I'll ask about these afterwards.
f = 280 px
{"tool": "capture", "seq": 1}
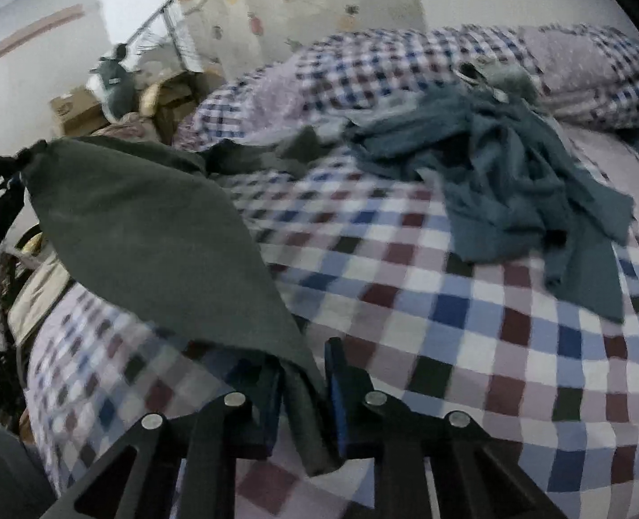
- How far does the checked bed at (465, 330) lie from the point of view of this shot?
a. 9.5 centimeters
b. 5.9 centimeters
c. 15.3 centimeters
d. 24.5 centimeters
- c
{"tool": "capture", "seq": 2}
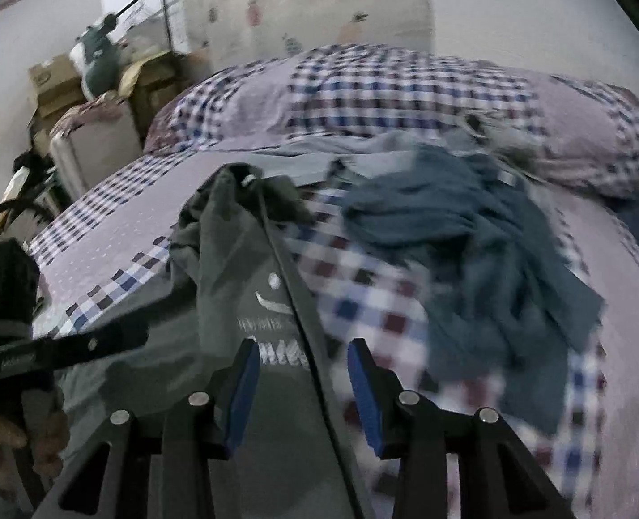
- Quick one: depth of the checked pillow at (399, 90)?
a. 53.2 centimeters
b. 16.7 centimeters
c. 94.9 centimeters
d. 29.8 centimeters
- a
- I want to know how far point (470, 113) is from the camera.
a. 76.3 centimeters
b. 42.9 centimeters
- b
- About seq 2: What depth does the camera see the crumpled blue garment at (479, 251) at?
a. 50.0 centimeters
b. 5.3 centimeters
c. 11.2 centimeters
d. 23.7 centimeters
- d
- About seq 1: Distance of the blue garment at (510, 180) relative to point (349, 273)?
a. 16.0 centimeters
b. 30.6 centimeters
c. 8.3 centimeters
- a
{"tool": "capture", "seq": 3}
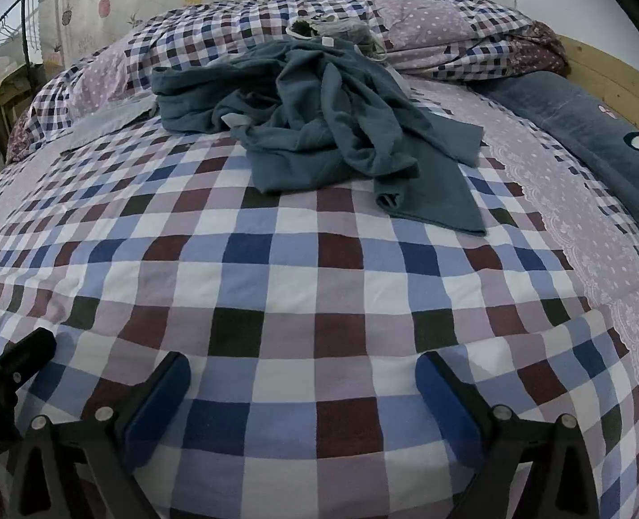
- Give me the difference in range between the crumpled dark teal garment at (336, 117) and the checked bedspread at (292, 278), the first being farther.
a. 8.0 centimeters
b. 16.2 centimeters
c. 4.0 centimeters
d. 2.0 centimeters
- c
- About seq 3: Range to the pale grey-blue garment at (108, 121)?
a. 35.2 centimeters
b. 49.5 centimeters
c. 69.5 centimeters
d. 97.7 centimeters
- a
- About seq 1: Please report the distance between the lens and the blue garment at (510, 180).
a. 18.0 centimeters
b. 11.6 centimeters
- a
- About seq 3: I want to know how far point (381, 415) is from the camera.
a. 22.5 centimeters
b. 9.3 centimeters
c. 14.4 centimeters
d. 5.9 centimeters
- b
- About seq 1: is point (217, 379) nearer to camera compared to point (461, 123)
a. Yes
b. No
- a
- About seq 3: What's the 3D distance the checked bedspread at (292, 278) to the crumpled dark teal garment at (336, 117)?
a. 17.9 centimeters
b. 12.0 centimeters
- b
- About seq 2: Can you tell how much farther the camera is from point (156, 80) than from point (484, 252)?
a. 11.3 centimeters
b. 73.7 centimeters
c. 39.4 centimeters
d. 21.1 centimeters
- b
